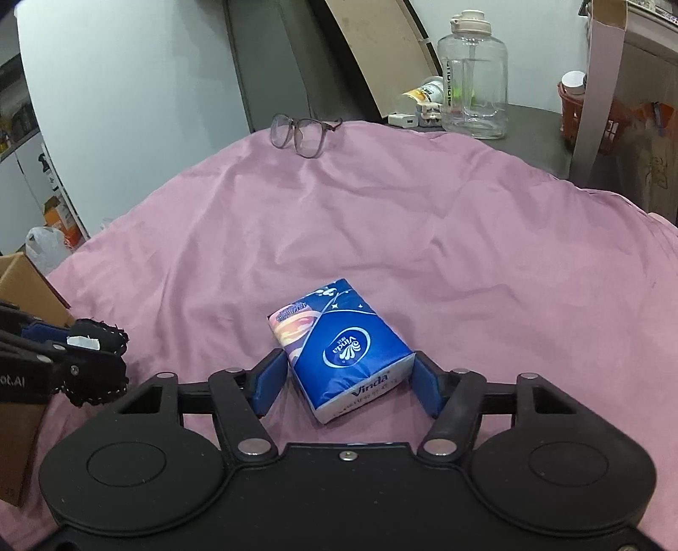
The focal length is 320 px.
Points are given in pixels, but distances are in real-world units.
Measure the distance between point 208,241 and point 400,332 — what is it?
19.1 centimetres

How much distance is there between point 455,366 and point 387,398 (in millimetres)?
39

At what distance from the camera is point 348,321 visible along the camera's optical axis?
0.159m

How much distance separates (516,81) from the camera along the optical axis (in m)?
0.602

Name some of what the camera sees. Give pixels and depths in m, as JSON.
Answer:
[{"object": "tissue pack", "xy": [339, 343], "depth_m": 0.149}]

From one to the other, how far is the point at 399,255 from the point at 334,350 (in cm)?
10.2

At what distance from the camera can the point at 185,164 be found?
4.058 ft

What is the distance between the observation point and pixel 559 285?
0.574 ft

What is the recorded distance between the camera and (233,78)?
47.61 inches

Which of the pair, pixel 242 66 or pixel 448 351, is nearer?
pixel 448 351

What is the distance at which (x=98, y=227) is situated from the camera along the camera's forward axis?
39.77 inches

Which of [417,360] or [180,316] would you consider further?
[180,316]

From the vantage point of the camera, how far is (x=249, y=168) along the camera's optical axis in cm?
35.7

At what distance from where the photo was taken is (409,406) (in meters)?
0.143

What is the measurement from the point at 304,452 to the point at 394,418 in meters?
0.093

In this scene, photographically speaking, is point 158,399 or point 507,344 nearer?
point 158,399

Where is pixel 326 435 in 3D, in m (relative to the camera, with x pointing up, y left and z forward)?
(-0.074, 0.010, 0.136)

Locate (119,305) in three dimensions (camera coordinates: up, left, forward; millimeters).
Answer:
(-23, 202, 226)
